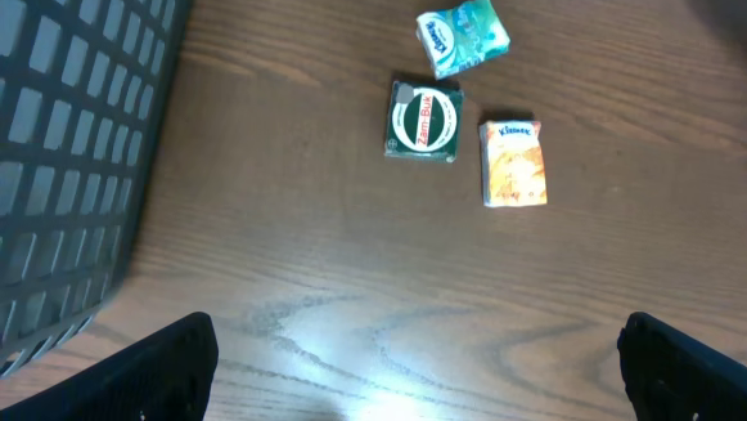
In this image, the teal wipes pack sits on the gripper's right.
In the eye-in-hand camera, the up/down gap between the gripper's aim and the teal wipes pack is 0.035 metres up.
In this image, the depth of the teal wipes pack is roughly 0.357 metres.
